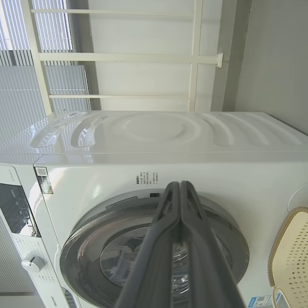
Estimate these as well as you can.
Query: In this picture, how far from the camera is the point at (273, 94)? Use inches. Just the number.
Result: 27.5
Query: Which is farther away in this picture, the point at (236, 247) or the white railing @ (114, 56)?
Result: white railing @ (114, 56)
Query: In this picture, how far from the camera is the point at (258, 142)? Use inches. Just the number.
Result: 18.9
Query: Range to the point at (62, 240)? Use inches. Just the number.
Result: 19.8
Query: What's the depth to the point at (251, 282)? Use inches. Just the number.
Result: 22.9
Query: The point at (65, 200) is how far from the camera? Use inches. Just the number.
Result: 17.8
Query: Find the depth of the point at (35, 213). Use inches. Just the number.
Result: 18.6
